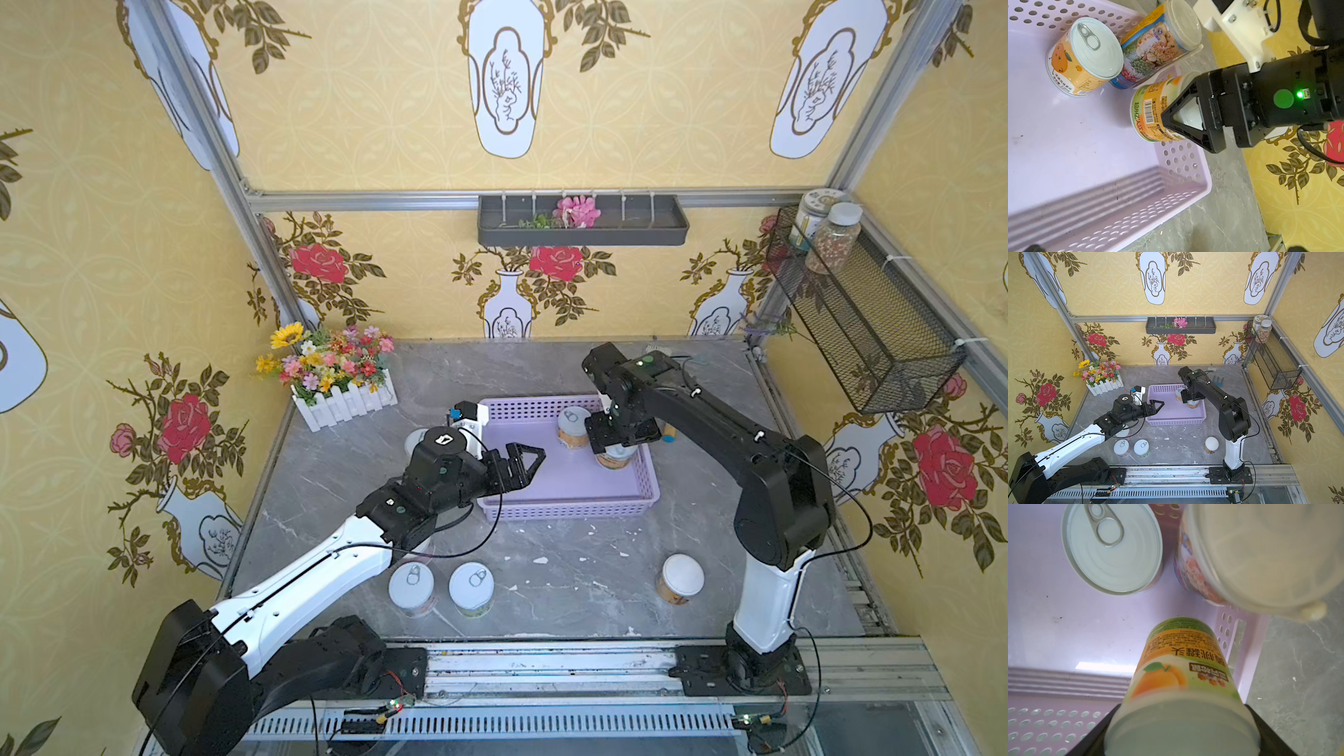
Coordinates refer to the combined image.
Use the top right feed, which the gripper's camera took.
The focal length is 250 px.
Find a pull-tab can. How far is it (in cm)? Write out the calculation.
Position in the image: (1084, 56)
Opposite edges: (1057, 86), (1112, 32)
Span in the image = √((1112 − 1057)² + (86 − 32)²) = 77 px
Real span ≈ 9.5 cm
Depth = focal length × real span ÷ span in the image = 250 × 9.5 ÷ 77 = 30.8 cm
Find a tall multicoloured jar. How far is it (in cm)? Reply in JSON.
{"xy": [1159, 44], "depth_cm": 31.8}
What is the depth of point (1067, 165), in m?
0.295
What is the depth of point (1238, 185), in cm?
60.2
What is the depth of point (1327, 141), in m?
0.620
